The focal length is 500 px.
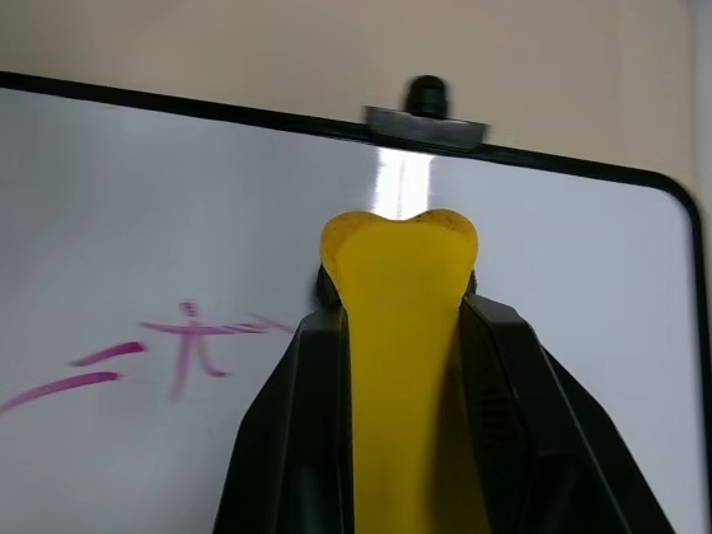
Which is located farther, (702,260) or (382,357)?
(702,260)

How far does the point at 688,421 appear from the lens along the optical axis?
0.116m

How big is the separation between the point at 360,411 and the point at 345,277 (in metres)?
0.024

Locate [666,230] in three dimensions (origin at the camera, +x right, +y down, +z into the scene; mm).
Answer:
(81, -9, 129)

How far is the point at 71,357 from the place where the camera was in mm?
107

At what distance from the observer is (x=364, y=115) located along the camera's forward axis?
13.5 centimetres

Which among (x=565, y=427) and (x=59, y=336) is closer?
(x=565, y=427)

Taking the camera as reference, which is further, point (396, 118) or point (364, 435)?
point (396, 118)

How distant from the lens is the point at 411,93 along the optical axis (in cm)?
13.0

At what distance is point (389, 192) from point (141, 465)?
0.083m

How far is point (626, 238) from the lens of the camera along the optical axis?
0.418 ft

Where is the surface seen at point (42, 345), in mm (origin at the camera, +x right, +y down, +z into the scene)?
(-68, 17, 107)

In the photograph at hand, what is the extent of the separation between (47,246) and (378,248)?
0.250ft

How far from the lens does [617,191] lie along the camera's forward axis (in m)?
0.131

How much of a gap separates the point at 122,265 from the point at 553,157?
11.1 cm

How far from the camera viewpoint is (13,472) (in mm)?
100

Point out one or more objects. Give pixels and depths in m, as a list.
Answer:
- yellow eraser (399, 254): 0.094 m
- small knob (426, 92): 0.129 m

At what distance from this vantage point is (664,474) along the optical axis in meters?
0.112
